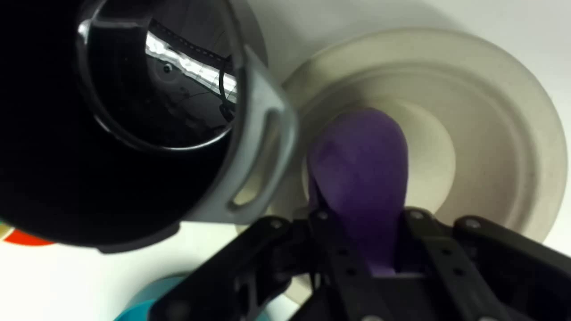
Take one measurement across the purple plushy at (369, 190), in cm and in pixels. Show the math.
Actual size ≈ 4.2 cm
Opposite edges: (309, 190), (406, 190)
Size in the image = 406 - 309 = 97 px
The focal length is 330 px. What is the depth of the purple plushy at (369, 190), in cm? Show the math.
Depth = focal length · actual size / size in the image = 330 · 4.2 / 97 = 14.3 cm
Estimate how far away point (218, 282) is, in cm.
9.1
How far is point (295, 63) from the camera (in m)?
0.173
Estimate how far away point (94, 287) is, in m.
0.230
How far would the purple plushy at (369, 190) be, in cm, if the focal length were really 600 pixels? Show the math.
Depth = focal length · actual size / size in the image = 600 · 4.2 / 97 = 26.0 cm
